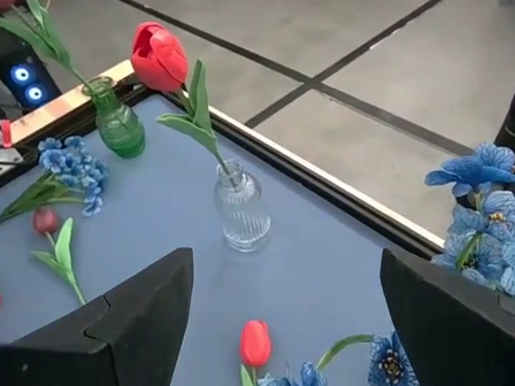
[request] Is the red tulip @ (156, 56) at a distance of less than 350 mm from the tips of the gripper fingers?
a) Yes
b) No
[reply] a) Yes
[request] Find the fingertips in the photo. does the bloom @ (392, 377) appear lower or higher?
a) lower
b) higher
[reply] a) lower
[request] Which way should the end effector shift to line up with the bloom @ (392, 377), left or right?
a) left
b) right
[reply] b) right
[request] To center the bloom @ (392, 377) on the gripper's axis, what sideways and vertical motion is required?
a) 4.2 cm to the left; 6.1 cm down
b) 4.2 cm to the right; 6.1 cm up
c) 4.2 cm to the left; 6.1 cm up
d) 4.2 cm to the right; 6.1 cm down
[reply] d) 4.2 cm to the right; 6.1 cm down
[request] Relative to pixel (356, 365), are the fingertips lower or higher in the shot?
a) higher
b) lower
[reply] a) higher
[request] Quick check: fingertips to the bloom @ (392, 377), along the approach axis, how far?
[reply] 1.8 cm
